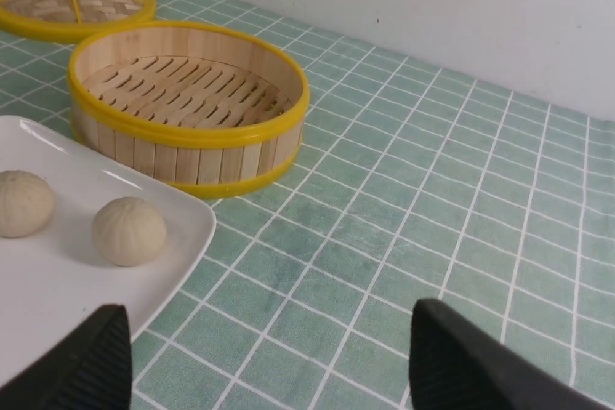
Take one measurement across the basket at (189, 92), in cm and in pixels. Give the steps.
Real span ≈ 21.1 cm
Edge pixels: (68, 76), (300, 134)
Span in pixels = √((300 - 68)² + (134 - 76)²) = 239 px
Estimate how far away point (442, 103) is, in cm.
69.8
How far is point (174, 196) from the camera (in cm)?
44.9
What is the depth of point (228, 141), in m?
0.454
